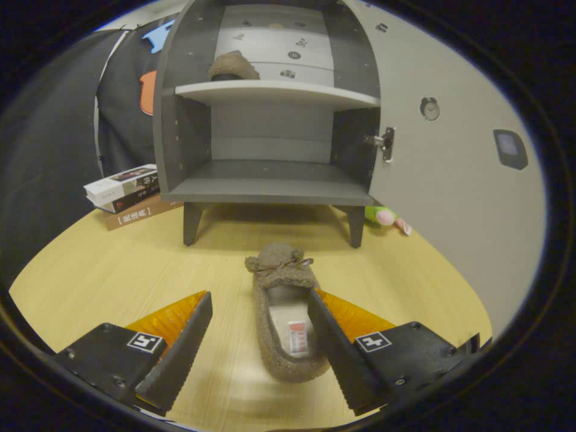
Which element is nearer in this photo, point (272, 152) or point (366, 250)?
point (366, 250)

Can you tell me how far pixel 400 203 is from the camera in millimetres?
242

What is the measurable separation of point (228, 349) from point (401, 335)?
7.39 inches

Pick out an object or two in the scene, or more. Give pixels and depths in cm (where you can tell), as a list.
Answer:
- wooden table [107, 282]: 19.8 cm
- shoe cabinet [266, 120]: 49.3 cm
- fuzzy brown shoe [284, 315]
- green toy [384, 216]: 42.6 cm

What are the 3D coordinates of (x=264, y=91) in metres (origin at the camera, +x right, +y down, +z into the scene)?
(-0.029, -0.251, 0.278)

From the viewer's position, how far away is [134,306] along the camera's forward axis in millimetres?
180

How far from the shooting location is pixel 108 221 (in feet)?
1.064

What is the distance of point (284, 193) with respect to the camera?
293 millimetres

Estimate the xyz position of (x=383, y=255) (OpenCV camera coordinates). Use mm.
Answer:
(208, 93, 379)

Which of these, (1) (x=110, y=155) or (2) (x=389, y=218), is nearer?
(2) (x=389, y=218)

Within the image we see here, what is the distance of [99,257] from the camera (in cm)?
24.2

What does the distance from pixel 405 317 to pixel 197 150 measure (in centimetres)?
54.4

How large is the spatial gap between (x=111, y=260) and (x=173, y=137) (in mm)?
284

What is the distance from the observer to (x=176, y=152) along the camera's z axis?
274mm

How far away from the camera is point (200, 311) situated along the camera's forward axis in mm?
107

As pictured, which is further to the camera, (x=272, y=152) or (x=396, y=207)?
(x=272, y=152)

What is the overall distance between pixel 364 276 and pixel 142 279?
37.2 centimetres

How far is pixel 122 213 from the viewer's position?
13.92 inches
